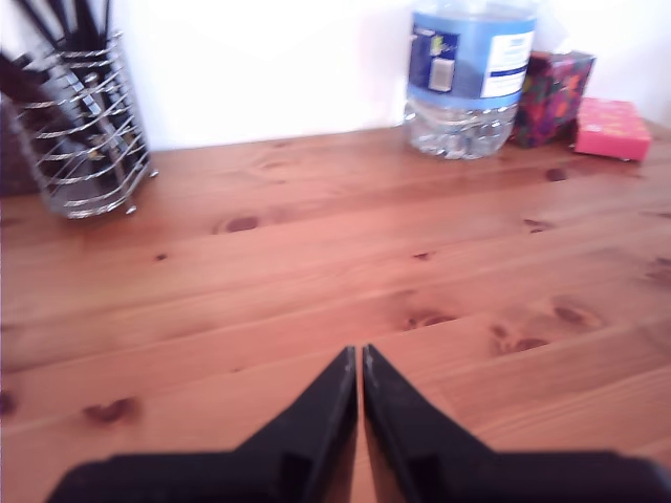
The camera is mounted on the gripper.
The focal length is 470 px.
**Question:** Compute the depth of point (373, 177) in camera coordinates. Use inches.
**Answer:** 23.7 in

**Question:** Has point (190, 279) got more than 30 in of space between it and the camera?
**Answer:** No

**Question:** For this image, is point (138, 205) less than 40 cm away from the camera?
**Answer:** No

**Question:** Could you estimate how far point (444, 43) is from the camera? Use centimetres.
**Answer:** 55.9 cm

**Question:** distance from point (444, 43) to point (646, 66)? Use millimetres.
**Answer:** 502 mm

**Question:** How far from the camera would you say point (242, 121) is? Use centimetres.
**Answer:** 65.6 cm

